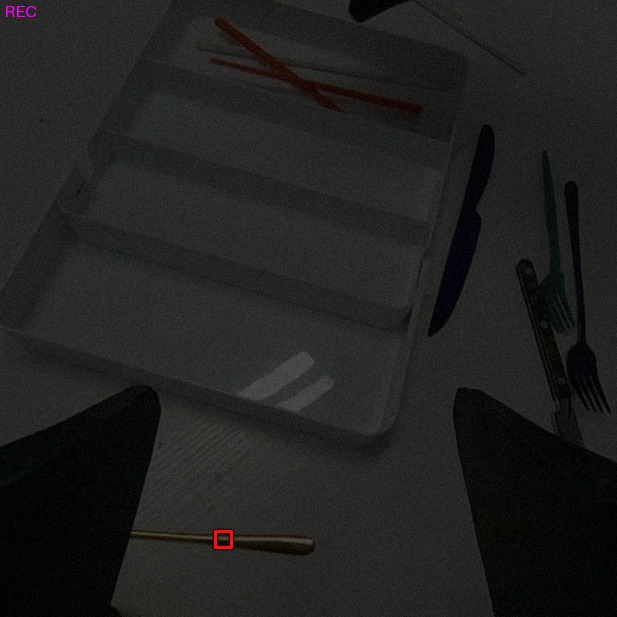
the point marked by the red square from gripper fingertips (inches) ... 9.1
